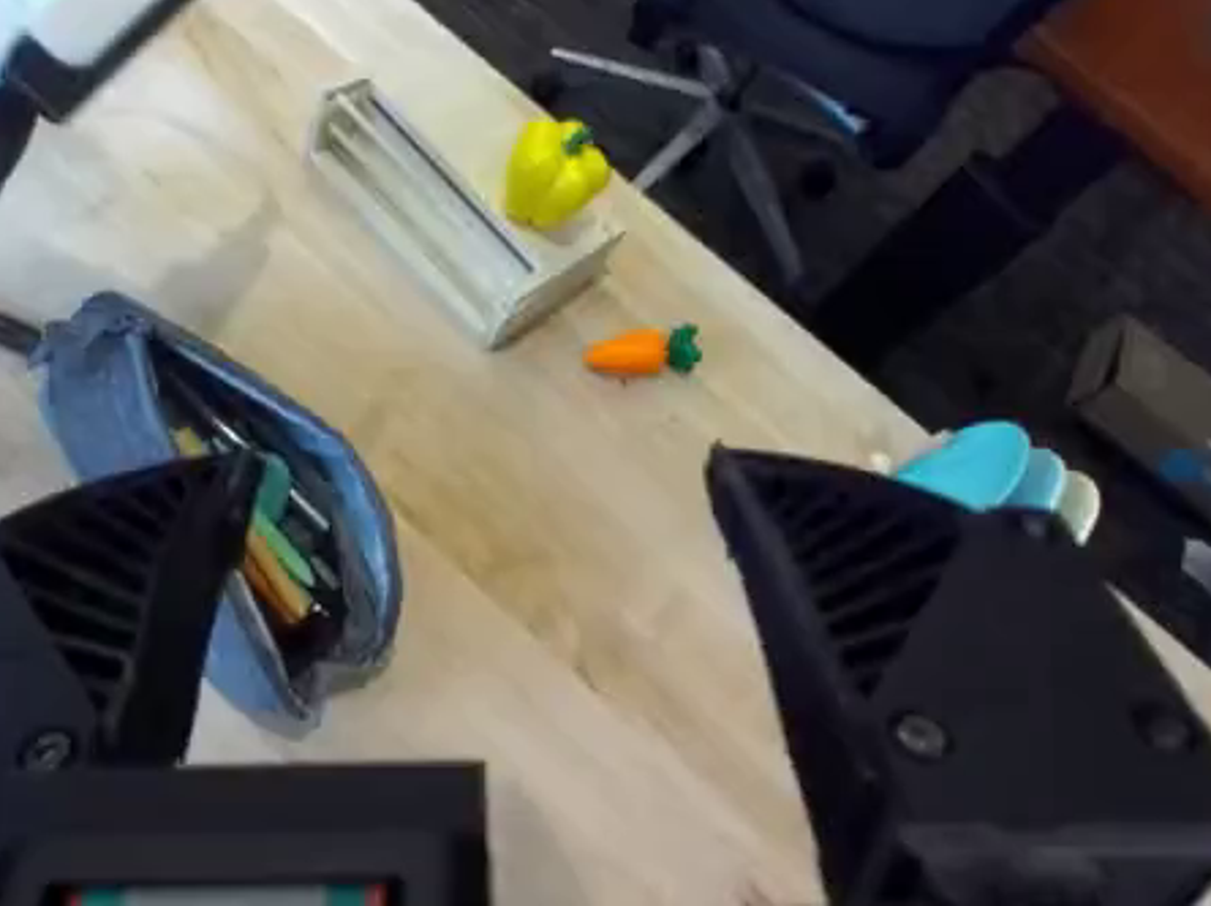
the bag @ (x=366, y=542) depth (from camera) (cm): 47.7
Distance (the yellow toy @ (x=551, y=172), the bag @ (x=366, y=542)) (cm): 24.2
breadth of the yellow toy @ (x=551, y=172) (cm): 6.2
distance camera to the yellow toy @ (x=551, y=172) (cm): 57.4
